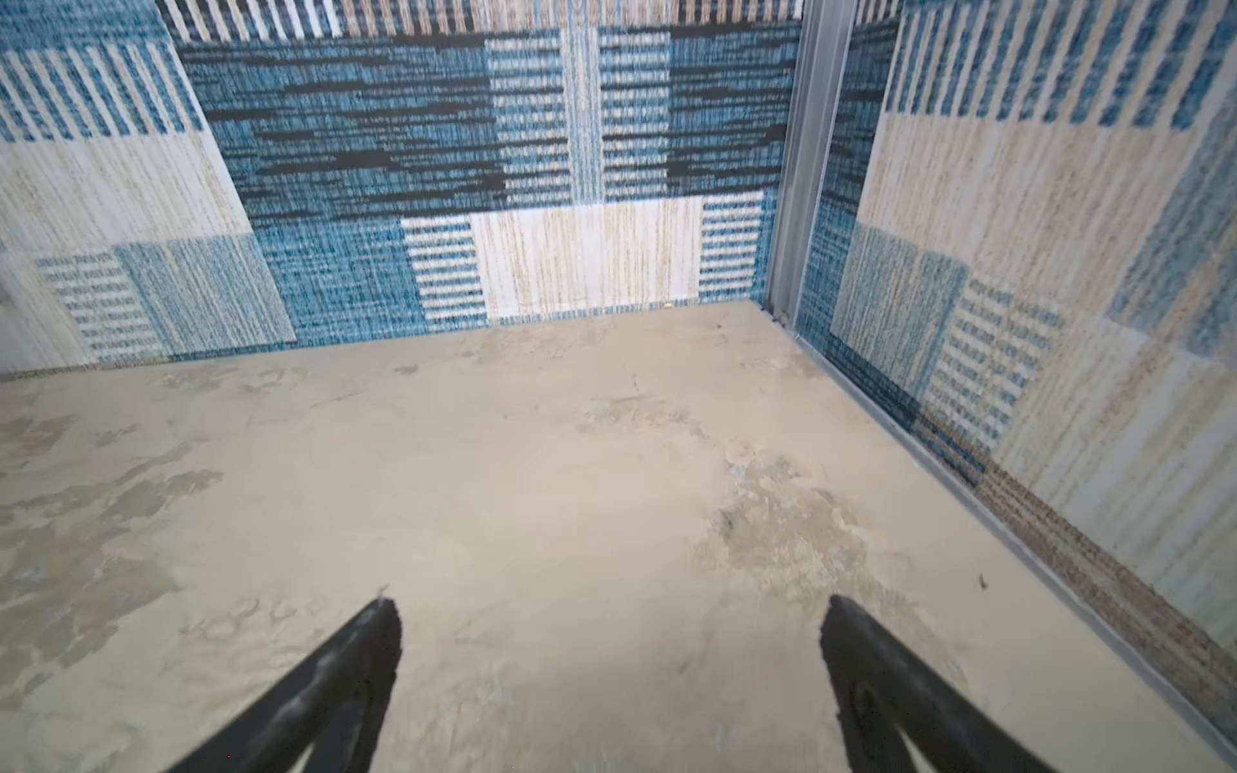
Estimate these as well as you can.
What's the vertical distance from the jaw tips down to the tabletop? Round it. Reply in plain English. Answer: The drop is 0.11 m.
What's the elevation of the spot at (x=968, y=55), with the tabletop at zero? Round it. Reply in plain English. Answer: Its height is 0.21 m.
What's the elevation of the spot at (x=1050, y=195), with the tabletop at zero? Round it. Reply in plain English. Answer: It's 0.15 m up.
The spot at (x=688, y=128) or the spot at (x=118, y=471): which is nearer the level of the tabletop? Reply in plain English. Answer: It's the spot at (x=118, y=471).
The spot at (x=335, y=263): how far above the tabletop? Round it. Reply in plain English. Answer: It's 0.07 m up.
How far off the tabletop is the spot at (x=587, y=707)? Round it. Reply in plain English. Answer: It's 0.00 m up.
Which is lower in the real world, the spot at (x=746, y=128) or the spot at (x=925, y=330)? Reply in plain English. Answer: It's the spot at (x=925, y=330).
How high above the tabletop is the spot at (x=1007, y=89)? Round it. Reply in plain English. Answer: It's 0.19 m up.
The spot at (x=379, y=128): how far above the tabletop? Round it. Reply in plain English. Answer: Its height is 0.18 m.
